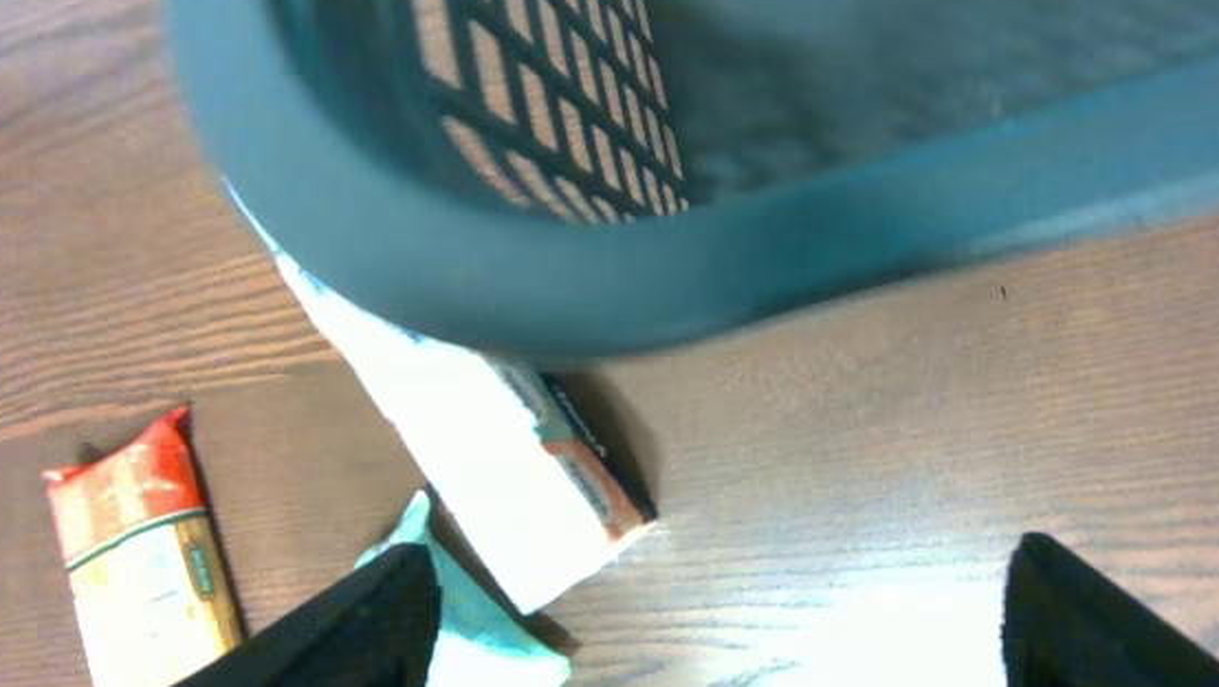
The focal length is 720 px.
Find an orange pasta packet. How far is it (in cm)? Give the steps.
Pixel: (155, 606)
Edges: (71, 580), (214, 544)
Size in the image = √((214 − 71)² + (580 − 544)²) = 147 px
True size ≈ 7.8 cm
Depth = focal length × true size ÷ size in the image = 720 × 7.8 ÷ 147 = 38.2 cm
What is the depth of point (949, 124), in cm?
32.0
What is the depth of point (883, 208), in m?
0.081
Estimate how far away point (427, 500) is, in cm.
37.4
